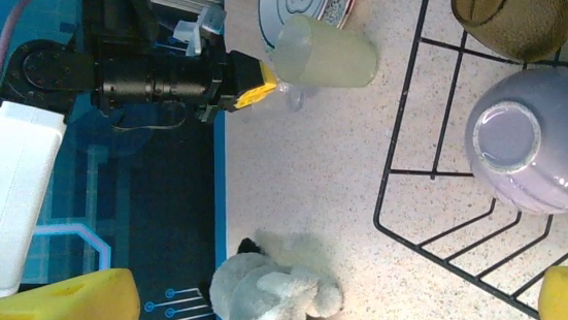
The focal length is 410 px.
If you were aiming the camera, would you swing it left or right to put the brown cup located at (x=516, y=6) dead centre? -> Right.
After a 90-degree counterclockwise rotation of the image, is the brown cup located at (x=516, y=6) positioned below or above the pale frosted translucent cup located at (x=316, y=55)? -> Above.
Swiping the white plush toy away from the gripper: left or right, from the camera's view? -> Left.
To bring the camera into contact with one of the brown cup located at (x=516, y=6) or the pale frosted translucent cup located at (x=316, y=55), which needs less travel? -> The brown cup.
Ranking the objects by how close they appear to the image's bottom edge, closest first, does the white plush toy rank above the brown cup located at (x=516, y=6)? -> Yes.
